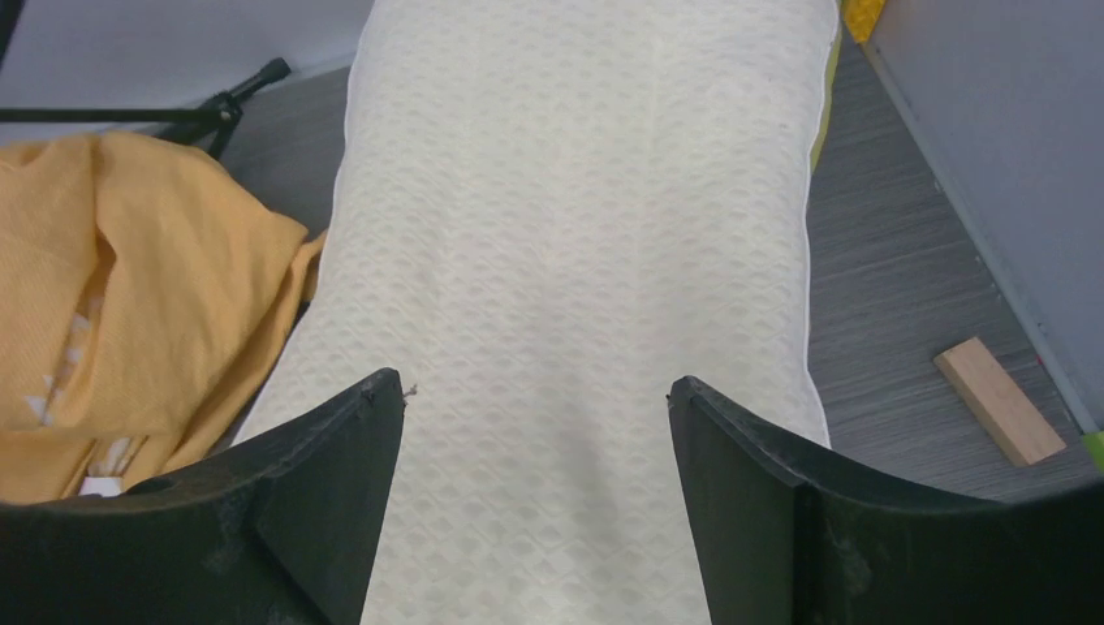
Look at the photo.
The wooden block is approximately 3 centimeters in width.
The wooden block is at a depth of 32 centimeters.
